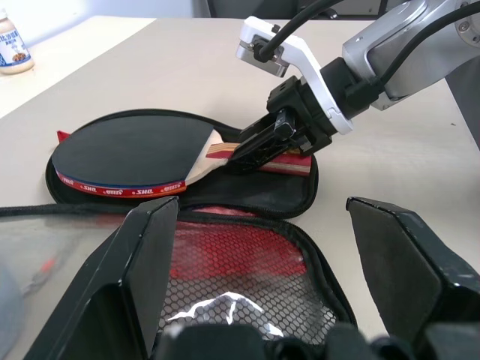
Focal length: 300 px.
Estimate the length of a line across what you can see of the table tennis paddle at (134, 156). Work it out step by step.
Actual size: about 17.5 cm
Edges: (52, 156), (229, 156)
Size in the image = 229 - 52 = 177 px
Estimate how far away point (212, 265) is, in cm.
19.1
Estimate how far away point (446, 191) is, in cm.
26.3
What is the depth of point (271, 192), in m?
0.264
